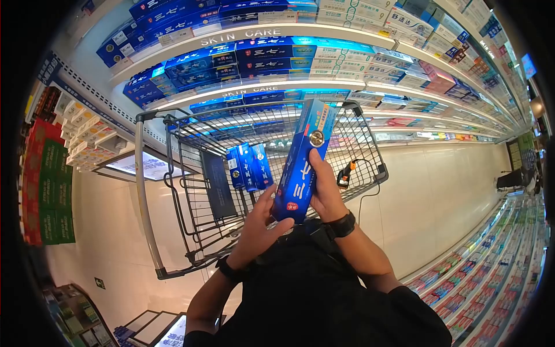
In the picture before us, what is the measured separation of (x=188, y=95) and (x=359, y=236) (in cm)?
66.8

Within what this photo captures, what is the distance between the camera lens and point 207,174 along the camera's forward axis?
61.3 centimetres

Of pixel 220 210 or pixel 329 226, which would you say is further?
pixel 220 210

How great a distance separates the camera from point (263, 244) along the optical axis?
29.6 cm

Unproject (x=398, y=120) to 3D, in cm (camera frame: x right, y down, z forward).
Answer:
(78.1, -40.8, 100.5)

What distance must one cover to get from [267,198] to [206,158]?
444 millimetres

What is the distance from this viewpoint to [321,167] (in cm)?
30.3

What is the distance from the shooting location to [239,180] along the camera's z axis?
786 mm

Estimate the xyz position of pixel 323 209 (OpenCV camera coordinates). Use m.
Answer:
(0.071, 0.057, 0.330)

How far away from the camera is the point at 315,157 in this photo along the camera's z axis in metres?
0.299

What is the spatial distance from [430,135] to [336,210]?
1.633m

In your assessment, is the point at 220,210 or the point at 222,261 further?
the point at 220,210

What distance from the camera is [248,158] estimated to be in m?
0.806

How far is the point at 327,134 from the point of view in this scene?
312 millimetres

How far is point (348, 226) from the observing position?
310 mm

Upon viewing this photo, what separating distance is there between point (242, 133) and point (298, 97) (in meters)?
0.366

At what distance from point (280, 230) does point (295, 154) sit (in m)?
0.136

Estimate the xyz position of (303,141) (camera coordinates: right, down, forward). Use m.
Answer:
(0.030, -0.065, 0.301)

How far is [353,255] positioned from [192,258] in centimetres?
40.5

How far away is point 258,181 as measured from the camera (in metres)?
0.814
